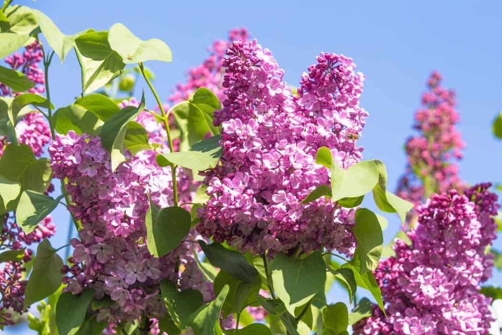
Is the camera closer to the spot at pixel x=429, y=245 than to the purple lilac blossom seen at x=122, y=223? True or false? False.
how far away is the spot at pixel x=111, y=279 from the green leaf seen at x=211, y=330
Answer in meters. 0.116 m.
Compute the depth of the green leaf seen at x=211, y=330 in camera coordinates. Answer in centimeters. 83.0 cm.
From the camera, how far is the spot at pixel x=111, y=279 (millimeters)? 893 mm.
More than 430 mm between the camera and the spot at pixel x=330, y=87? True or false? True.
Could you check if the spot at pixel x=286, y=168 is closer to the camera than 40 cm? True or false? False.
